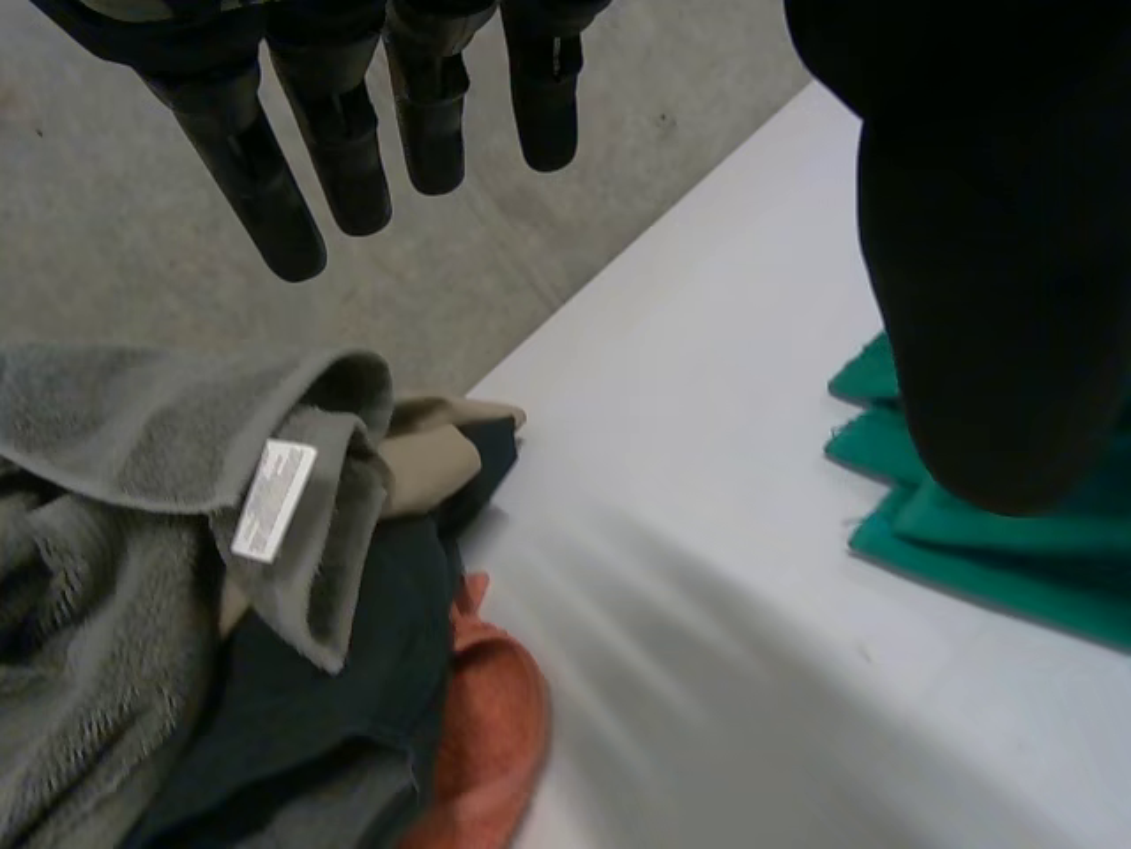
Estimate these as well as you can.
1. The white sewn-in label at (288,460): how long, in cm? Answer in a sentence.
Based on the photo, the length of the white sewn-in label at (288,460) is estimated at 5 centimetres.
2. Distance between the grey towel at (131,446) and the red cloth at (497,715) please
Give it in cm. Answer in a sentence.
The distance of the grey towel at (131,446) from the red cloth at (497,715) is about 20 centimetres.
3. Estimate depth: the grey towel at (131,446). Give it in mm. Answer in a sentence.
The estimated depth of the grey towel at (131,446) from the camera is 302 millimetres.
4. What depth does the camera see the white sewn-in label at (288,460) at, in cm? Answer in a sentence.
The camera sees the white sewn-in label at (288,460) at a depth of 27 centimetres.
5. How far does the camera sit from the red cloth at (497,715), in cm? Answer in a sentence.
Seen from the camera, the red cloth at (497,715) lies at a depth of 28 centimetres.
